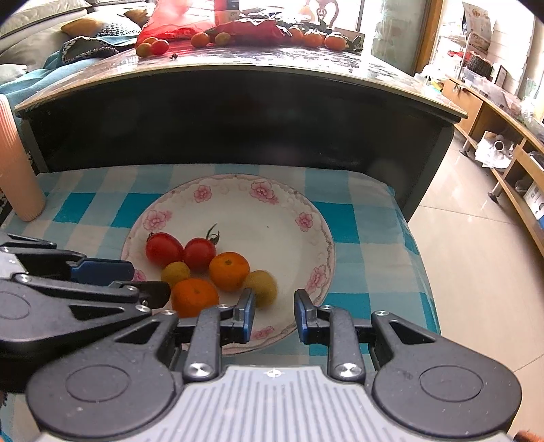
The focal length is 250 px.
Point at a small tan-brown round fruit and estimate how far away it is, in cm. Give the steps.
Pixel: (261, 281)
Endpoints: (251, 272), (272, 303)
Span in pixels = sqrt((272 - 251)^2 + (303 - 272)^2) = 37 px
True span ≈ 3.0 cm
Distance from the camera = focal length * true span / span in pixels = 250 * 3.0 / 37 = 20.3 cm
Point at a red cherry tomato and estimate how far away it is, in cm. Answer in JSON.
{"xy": [163, 249], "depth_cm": 20.2}
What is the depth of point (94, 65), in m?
0.34
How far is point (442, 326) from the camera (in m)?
0.50
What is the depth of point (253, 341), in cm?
16.3
